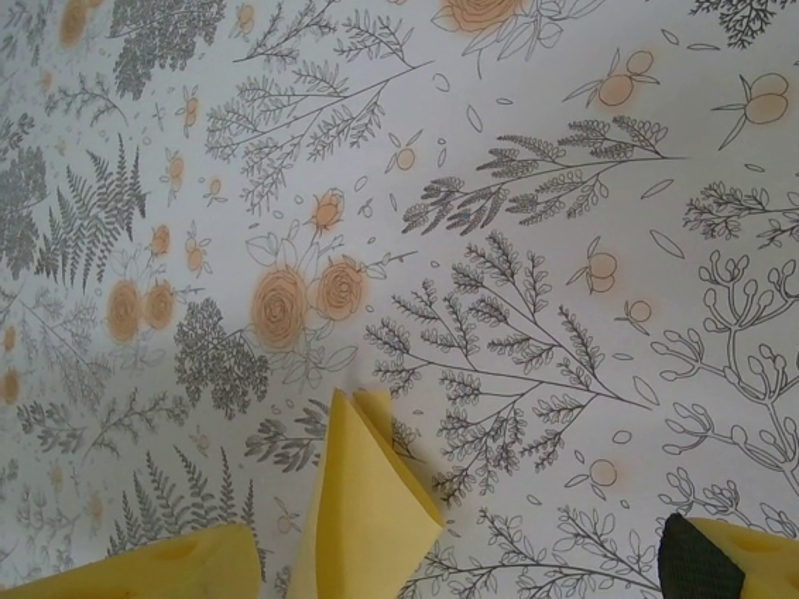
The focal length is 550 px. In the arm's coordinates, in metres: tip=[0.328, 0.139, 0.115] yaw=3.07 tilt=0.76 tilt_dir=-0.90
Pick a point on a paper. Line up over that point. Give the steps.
Paper: pixel (355, 522)
Where the gripper would land: (629, 469)
Error right in the image ≈ -0.107 m
Error up in the image ≈ -0.026 m
Image right, in the arm's axes = (cos(yaw), sin(yaw)) = (cos(3.07), sin(3.07)) = (-0.997, 0.072)
Image up, in the arm's axes = (-sin(yaw), cos(yaw)) = (-0.072, -0.997)
Move = error right × image right + error up × image up = -0.107 × (-0.997, 0.072) + (-0.026) × (-0.072, -0.997) = (0.109, 0.018) m
Target = tip + move = (0.328, 0.139) + (0.109, 0.018) = (0.437, 0.157) m
Distance to move = √(0.109² + 0.018²) = 0.110 m
Already lined up (within 0.02 m)? 0.110 ≥ 0.02, so no
